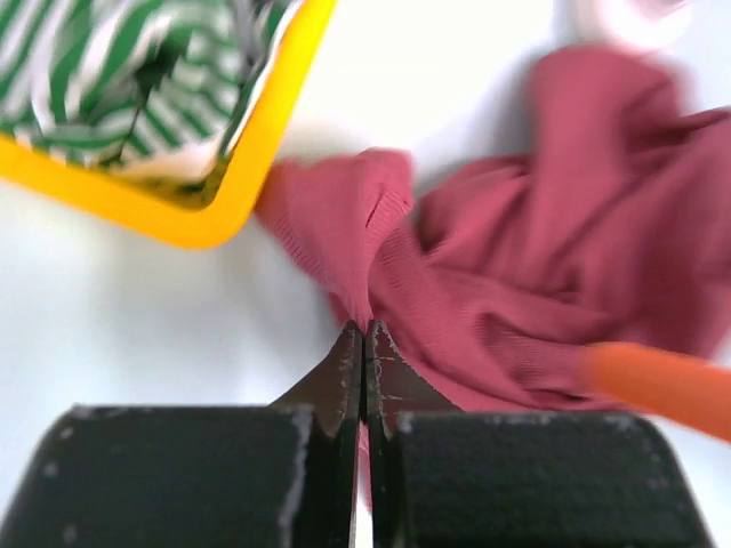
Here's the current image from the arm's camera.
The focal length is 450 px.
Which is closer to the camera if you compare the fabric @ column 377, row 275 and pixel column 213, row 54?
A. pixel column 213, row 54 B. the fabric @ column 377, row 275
A. pixel column 213, row 54

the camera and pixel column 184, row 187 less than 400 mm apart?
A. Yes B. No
A. Yes

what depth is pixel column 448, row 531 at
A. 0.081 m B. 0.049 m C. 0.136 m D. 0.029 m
D. 0.029 m

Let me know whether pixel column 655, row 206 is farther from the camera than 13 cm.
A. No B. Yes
B. Yes

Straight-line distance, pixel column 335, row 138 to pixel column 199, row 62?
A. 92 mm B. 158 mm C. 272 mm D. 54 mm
A. 92 mm

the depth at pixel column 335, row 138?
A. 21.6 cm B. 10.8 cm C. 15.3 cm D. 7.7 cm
A. 21.6 cm

